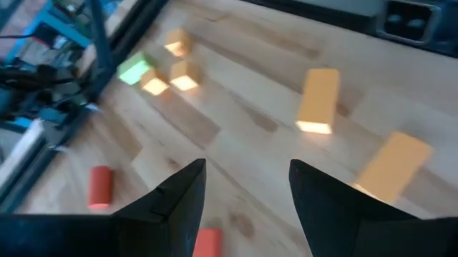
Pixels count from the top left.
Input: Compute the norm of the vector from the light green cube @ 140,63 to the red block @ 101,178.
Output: 20.7 cm
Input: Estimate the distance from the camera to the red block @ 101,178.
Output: 36.0 cm
